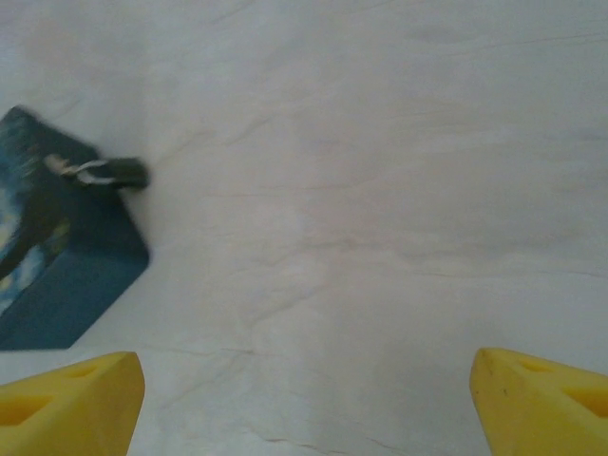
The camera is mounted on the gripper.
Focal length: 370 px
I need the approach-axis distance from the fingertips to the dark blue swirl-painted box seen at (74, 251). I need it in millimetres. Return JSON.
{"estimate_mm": 146}
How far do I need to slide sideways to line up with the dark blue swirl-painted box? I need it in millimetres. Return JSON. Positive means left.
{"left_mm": 152}
